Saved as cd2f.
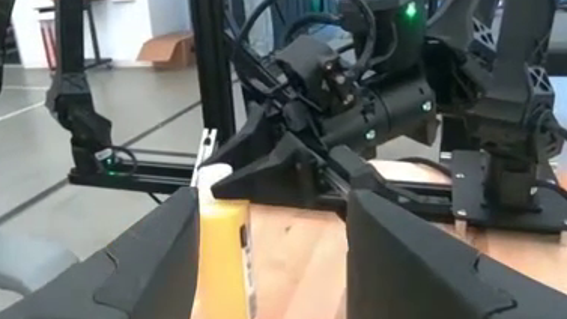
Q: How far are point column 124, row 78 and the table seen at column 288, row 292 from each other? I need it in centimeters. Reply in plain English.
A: Close to 494 centimeters.
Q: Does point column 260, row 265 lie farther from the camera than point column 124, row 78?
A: No.
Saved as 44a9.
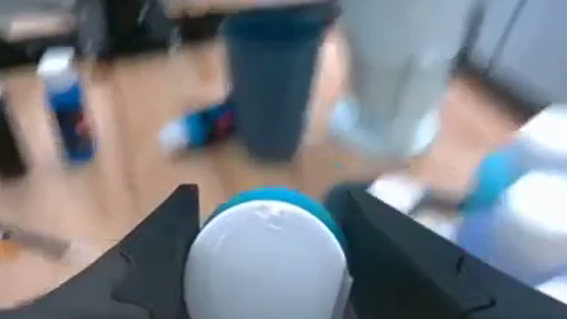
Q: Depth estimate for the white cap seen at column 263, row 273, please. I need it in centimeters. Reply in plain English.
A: Depth: 8 centimeters.
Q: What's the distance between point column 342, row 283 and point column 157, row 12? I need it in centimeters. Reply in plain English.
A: ~59 centimeters
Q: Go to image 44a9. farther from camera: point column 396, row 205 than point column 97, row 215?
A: No.
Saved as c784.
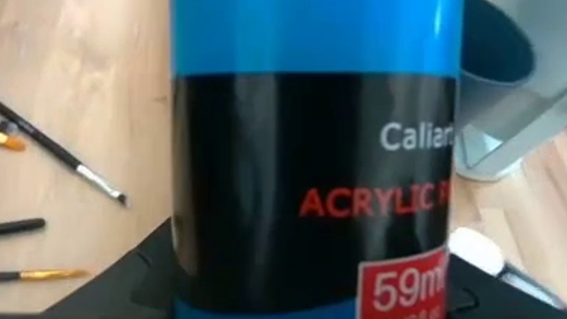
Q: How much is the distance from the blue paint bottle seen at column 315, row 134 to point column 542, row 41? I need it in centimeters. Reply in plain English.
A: I'd say 30 centimeters.
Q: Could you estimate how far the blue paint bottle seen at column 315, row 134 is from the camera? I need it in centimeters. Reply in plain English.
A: Estimated at 6 centimeters.
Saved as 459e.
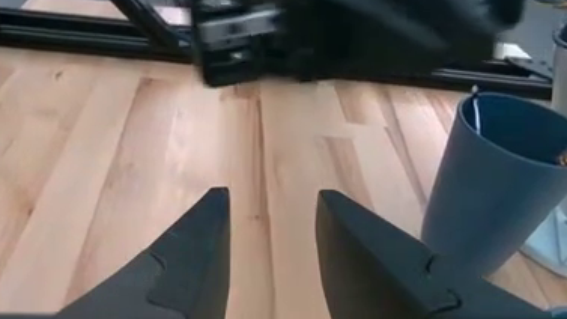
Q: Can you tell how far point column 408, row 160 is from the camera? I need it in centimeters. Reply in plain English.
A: Somewhere near 50 centimeters.
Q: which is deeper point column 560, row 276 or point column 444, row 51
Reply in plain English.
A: It's point column 560, row 276.
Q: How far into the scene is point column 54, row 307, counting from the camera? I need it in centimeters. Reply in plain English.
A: About 30 centimeters from the camera.
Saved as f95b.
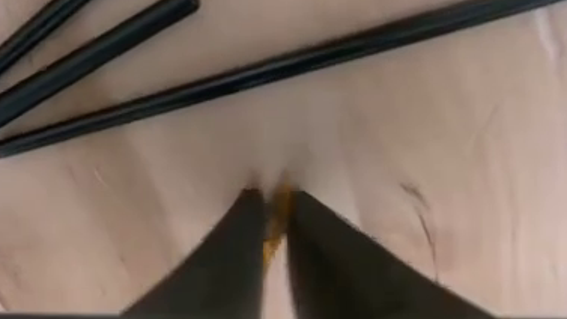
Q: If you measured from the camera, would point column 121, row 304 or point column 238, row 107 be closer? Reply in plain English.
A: Point column 238, row 107, it seems.
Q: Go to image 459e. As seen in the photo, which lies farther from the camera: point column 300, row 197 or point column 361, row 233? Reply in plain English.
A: The farther one is point column 300, row 197.
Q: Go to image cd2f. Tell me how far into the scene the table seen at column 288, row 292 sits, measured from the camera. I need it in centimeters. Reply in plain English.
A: Around 50 centimeters.
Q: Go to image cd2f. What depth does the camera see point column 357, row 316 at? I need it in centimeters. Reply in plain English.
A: Approximately 44 centimeters.
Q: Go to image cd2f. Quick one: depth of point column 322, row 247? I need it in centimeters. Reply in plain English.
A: I'd estimate 57 centimeters.
